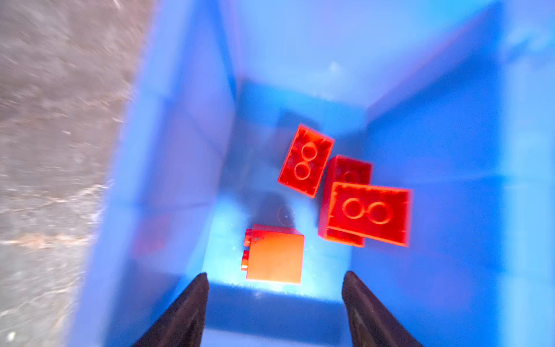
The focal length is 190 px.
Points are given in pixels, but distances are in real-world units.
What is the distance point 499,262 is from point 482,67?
0.081m

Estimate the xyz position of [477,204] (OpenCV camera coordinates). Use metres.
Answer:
(0.087, 0.013, 0.084)

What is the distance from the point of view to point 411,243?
0.114 m

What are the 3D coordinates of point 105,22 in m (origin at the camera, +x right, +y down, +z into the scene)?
(-0.159, -0.131, 0.183)

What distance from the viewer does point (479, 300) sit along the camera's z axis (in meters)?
0.077

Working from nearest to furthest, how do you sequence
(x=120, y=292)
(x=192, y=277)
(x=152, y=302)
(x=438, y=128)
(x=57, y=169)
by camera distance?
1. (x=120, y=292)
2. (x=152, y=302)
3. (x=438, y=128)
4. (x=192, y=277)
5. (x=57, y=169)

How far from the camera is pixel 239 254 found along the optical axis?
0.544 ft

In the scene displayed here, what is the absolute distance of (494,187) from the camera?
3.12 inches

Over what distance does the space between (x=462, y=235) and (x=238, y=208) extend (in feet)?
0.467

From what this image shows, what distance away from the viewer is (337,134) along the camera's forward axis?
185mm

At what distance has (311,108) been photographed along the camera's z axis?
0.185 m

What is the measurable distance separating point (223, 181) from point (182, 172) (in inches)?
3.16

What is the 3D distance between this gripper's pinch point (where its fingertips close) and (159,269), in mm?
51

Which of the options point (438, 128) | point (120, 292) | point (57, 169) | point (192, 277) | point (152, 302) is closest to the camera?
point (120, 292)

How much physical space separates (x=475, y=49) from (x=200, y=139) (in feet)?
0.477

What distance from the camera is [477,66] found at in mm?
94

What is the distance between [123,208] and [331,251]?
6.20 inches

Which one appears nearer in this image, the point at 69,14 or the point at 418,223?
the point at 418,223

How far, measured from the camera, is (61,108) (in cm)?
17.0

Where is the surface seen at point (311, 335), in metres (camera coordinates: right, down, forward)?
(0.031, 0.128, 0.164)

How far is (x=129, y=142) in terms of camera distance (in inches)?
2.53

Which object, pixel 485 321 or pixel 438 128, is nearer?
pixel 485 321

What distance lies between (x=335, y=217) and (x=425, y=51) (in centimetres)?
11.1

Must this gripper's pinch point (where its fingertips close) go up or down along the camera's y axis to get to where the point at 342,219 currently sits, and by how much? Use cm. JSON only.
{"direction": "up", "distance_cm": 2.0}

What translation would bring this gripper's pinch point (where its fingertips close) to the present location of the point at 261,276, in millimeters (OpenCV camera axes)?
(-9, 17, 42)

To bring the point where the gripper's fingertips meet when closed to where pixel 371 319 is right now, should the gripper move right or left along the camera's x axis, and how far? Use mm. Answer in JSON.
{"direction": "right", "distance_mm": 34}

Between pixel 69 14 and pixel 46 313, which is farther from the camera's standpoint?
pixel 69 14
